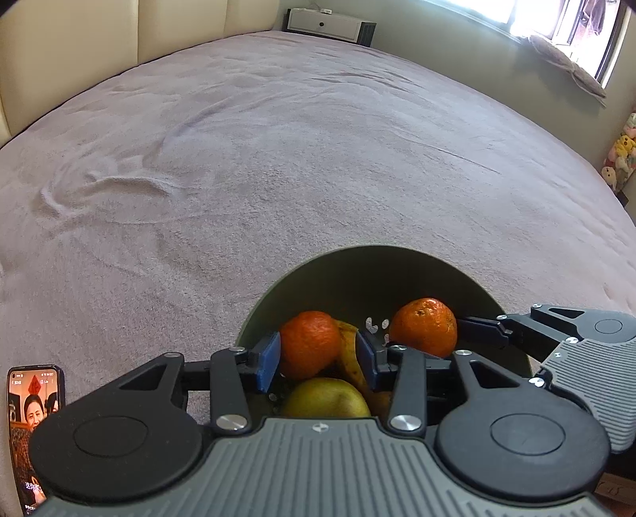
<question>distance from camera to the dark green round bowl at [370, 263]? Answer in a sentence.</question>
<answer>The dark green round bowl at [370, 263] sits about 18.6 centimetres away.</answer>
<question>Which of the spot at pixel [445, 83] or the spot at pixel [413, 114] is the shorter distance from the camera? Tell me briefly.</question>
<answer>Looks like the spot at pixel [413, 114].</answer>
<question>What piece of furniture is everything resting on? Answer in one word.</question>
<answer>Bed</answer>
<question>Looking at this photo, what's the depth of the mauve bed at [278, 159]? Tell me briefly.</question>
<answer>37.2 centimetres.</answer>
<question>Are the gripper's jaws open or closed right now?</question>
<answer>The gripper is open, with a gap between its two fingers.</answer>
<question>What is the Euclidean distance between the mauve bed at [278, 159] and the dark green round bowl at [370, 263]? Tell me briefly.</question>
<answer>Best guess: 24.8 centimetres.</answer>
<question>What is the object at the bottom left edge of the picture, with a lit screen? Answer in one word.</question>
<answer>Phone</answer>
